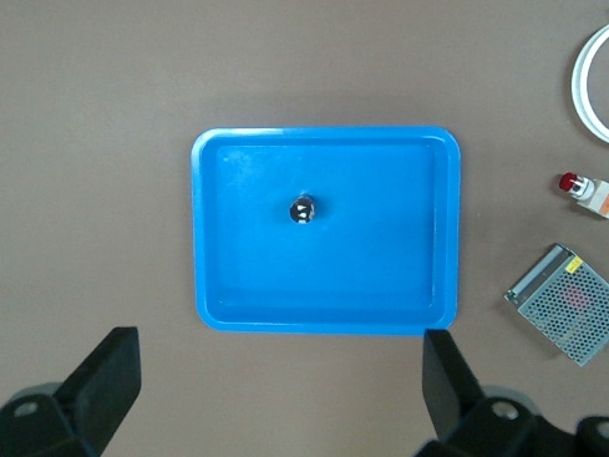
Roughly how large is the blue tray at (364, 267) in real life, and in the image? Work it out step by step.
Real size ≈ 33.3 cm
Opposite edges: (194, 230), (457, 230)
Apparent size = 457 − 194 = 263 px
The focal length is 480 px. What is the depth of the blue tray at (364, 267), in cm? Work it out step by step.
Distance = focal length × real size ÷ apparent size = 480 × 33.3 ÷ 263 = 60.8 cm
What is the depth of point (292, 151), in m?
0.628
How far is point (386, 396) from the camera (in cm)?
65.4
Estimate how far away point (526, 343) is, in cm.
63.6
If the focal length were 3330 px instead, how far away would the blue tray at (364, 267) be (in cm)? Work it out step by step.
Distance = focal length × real size ÷ apparent size = 3330 × 33.3 ÷ 263 = 421.6 cm
